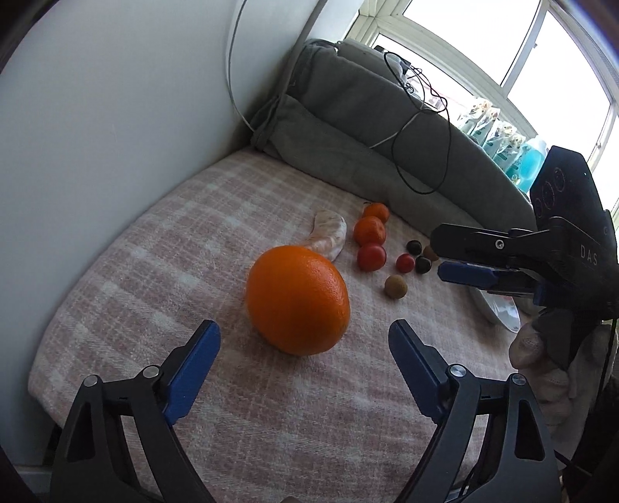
Input: Does the big orange measure wider than 100mm across? Reply YES or NO.
Output: NO
Input: Estimate the distance between the camera and the big orange. Roughly is fine.
Output: 129mm
